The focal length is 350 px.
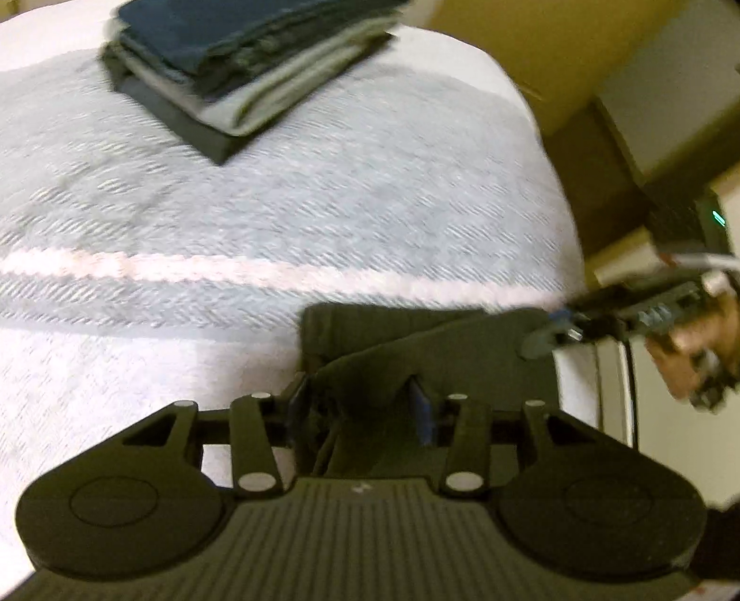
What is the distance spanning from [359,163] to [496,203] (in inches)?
6.75

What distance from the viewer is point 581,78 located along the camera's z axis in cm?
109.3

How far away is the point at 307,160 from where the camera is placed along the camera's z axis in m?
0.336

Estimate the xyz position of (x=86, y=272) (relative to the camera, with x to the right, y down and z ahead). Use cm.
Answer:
(-25.5, -2.8, 24.4)

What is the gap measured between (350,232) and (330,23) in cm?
23.2

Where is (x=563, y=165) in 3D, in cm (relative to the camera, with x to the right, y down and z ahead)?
(96.4, -67.9, 149.1)

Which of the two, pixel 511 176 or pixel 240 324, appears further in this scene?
pixel 511 176

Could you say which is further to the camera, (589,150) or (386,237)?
(589,150)

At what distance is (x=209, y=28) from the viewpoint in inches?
8.97

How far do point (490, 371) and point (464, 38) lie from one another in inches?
51.62

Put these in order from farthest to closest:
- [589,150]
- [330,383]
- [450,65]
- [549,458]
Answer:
[589,150] > [450,65] > [330,383] > [549,458]

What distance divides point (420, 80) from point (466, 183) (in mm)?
172

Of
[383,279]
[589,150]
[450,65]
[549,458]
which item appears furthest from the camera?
[589,150]

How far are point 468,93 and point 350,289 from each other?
14.03 inches

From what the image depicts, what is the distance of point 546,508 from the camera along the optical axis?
0.051 m

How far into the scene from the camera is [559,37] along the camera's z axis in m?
0.927

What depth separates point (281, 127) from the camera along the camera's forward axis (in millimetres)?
338

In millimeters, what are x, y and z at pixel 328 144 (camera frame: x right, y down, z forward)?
(-44, -165, 347)

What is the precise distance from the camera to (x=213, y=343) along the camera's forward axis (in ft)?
0.871

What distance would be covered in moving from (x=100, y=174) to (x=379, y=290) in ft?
1.042

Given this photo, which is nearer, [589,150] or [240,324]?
[240,324]

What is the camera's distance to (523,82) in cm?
120.2

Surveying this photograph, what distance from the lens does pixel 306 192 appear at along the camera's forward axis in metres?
0.328
